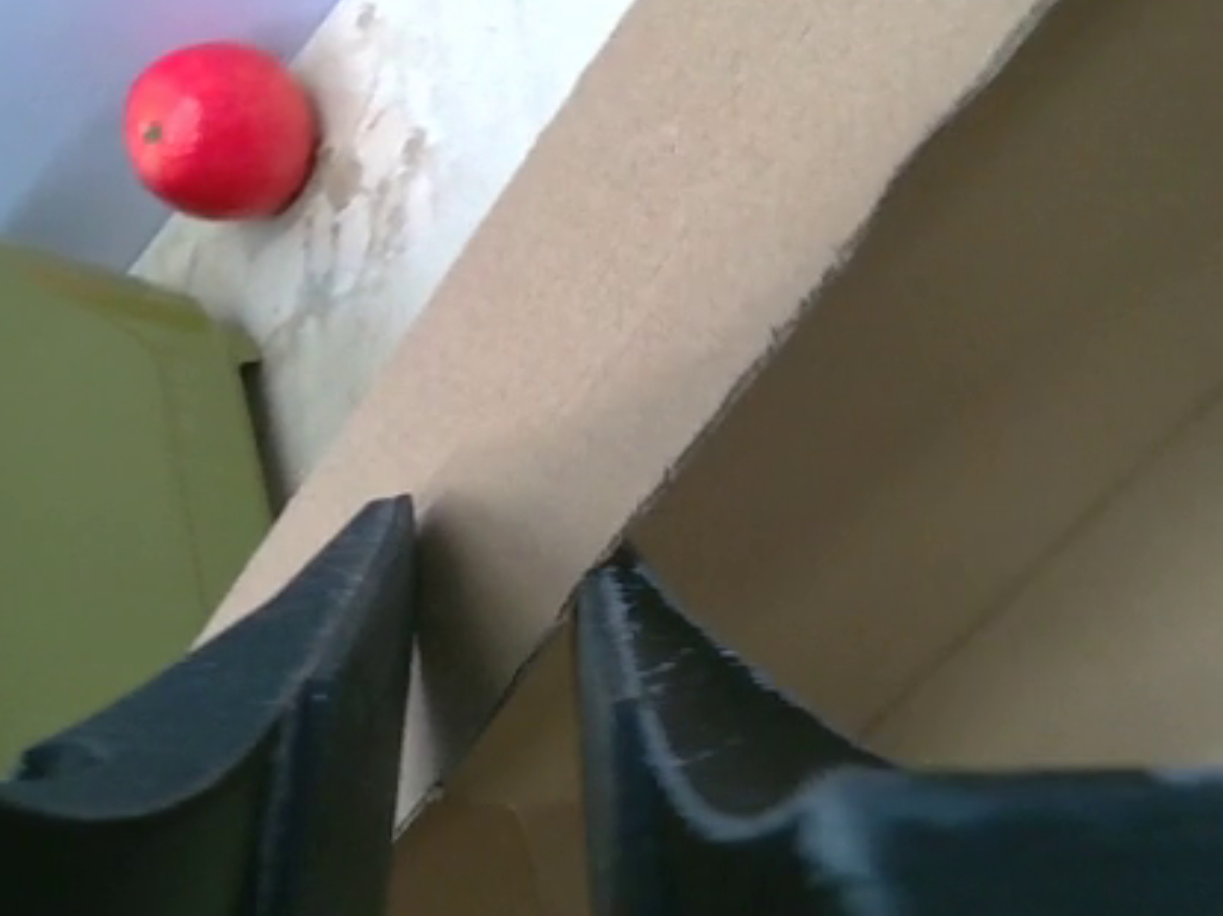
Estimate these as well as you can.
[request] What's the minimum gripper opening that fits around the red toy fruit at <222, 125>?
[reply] Just about 7.7 cm.
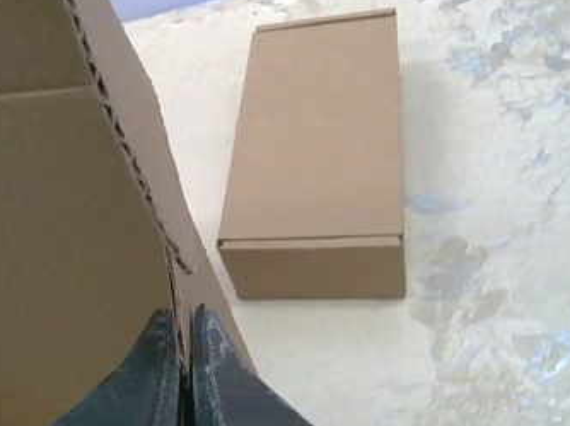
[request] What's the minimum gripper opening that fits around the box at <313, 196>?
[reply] Just about 8.9 cm.
